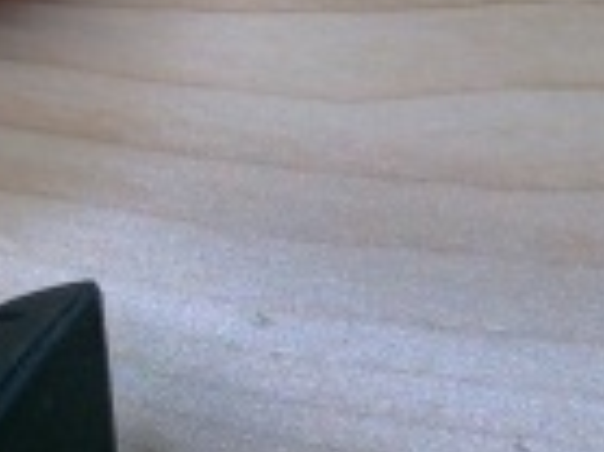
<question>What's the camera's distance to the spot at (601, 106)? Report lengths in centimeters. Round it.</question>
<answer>The depth is 13 centimeters.</answer>
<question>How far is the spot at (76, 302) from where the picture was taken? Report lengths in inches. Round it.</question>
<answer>The spot at (76, 302) sits about 3 inches away.</answer>
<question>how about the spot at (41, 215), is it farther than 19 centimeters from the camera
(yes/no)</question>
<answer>No</answer>
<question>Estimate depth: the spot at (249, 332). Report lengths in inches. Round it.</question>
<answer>It's about 4 inches away.</answer>
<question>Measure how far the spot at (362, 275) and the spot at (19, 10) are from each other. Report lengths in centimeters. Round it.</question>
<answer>Around 7 centimeters.</answer>
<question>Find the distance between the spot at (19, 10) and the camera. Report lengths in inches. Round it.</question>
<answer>That's 6 inches.</answer>
